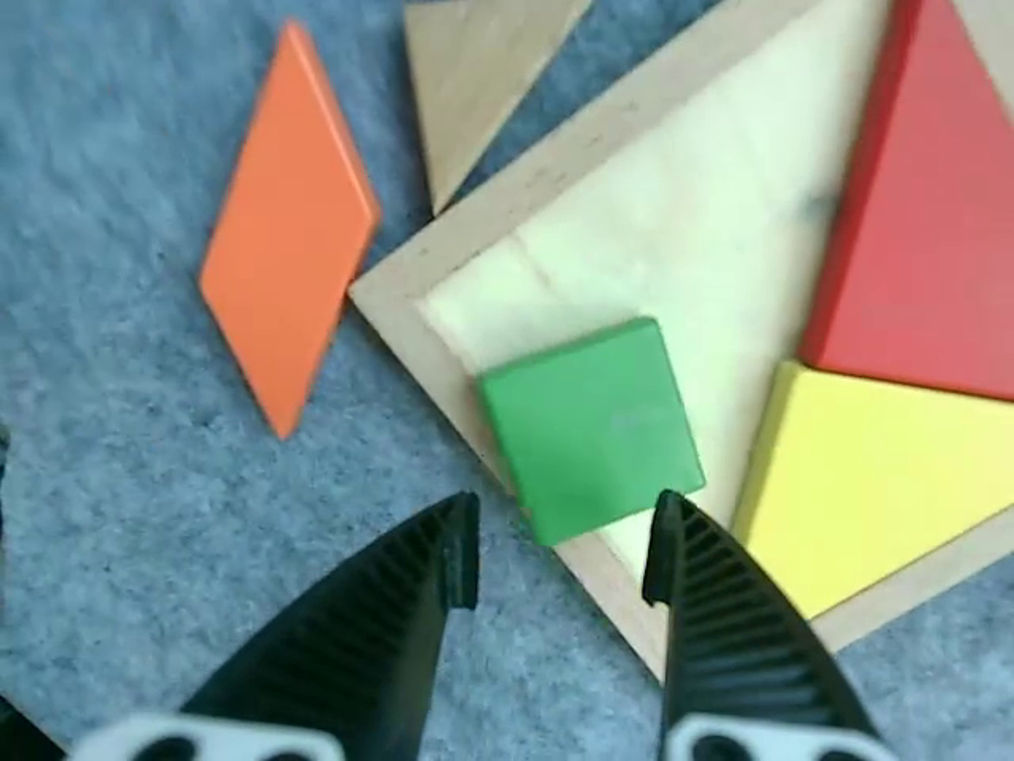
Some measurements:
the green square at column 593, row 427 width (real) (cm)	3.4
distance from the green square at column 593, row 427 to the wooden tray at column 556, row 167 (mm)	46
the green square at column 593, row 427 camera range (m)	0.131
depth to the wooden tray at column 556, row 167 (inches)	4.9
